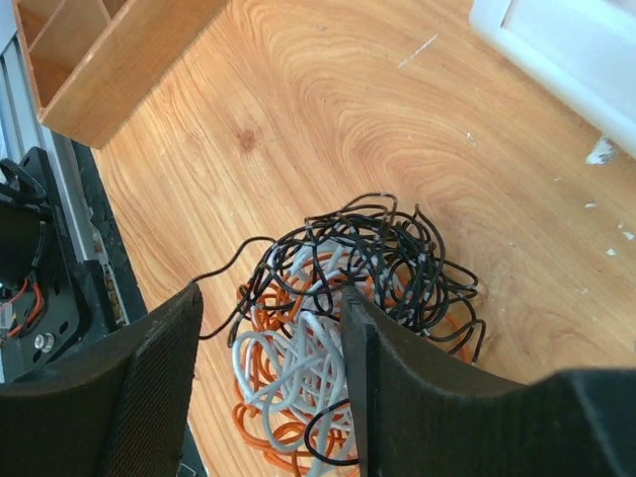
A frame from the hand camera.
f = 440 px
Q1. what's the side-to-side gap from the fingers to the wooden organiser at (104, 46)
Use metres.
A1. 0.118 meters left

Q2. Distance from the jaw tips to the wooden organiser at (104, 46) along the approach axis, in metres?
A2. 0.203 meters

